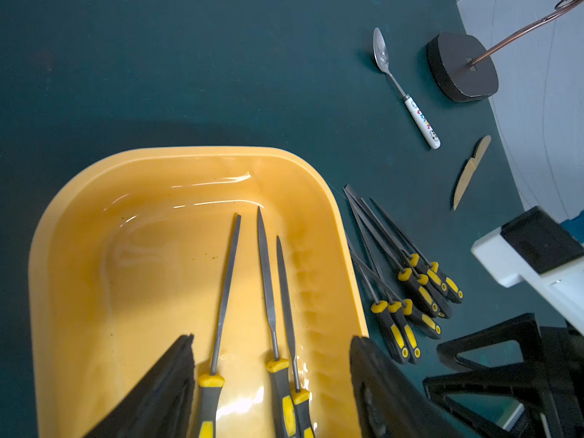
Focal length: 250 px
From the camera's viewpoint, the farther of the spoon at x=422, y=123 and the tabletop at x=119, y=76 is the spoon.
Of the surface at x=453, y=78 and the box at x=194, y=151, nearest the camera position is the box at x=194, y=151.
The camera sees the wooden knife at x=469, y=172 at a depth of 41.4cm.
